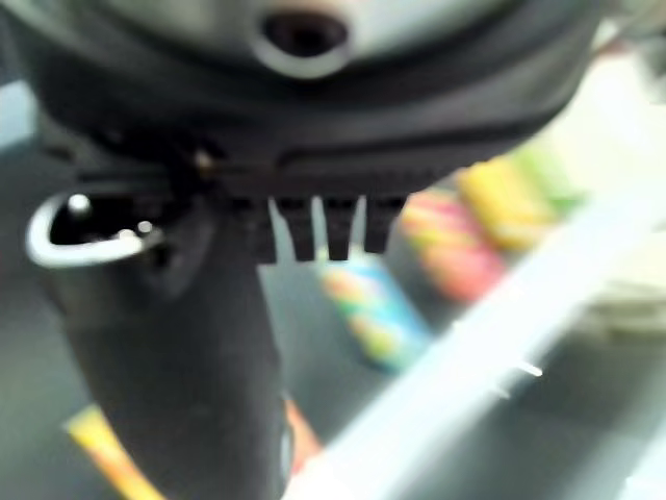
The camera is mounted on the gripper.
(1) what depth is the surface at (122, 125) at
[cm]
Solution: 5 centimetres
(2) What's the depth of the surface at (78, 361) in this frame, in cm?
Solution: 6 centimetres
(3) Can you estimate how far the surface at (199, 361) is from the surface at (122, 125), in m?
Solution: 0.05 metres
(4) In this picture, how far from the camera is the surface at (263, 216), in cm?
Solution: 10 centimetres
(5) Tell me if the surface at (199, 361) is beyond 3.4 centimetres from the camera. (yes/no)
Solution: yes
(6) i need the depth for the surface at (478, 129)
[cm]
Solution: 5 centimetres
